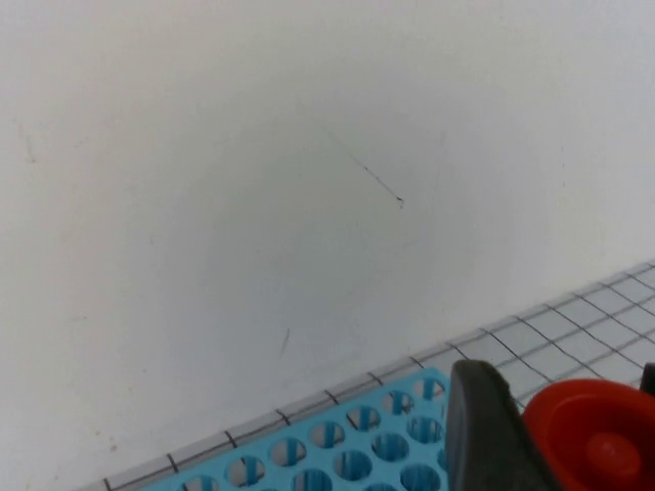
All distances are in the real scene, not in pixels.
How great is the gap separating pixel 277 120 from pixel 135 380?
224mm

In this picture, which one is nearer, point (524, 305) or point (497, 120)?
point (497, 120)

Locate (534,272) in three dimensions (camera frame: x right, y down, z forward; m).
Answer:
(0.220, 0.021, 0.673)

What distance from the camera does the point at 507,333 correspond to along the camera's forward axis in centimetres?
66.7

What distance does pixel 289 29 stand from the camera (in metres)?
0.405

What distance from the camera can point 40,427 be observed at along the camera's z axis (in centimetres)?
45.3

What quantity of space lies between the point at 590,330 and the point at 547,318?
0.151ft

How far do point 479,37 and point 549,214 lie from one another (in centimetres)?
22.4

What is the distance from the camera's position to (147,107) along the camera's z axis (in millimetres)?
378

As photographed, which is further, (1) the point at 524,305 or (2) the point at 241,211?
(1) the point at 524,305

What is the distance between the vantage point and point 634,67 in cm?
61.3

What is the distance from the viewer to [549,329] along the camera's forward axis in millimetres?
679

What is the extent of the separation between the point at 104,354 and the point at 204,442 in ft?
0.433

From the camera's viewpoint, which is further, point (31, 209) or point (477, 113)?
point (477, 113)

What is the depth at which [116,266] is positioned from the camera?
0.419 meters

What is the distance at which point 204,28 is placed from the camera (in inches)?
14.80

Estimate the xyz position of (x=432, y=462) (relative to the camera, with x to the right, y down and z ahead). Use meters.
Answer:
(0.078, 0.161, 0.479)
